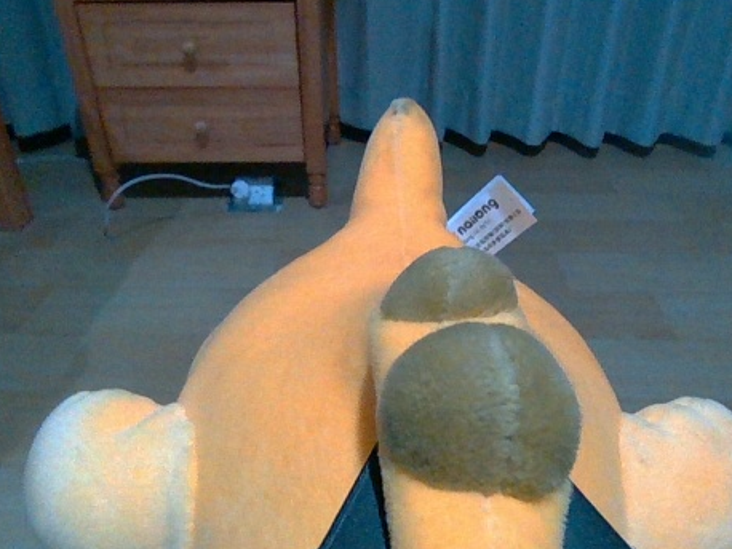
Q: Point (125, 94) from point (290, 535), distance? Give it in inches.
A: I get 49 inches.
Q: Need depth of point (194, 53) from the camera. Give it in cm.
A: I'd estimate 118 centimetres.
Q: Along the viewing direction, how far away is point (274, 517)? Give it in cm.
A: 12 centimetres or so.
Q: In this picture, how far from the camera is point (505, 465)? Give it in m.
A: Approximately 0.06 metres.
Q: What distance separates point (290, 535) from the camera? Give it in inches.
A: 5 inches or so.
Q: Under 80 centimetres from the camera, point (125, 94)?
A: no
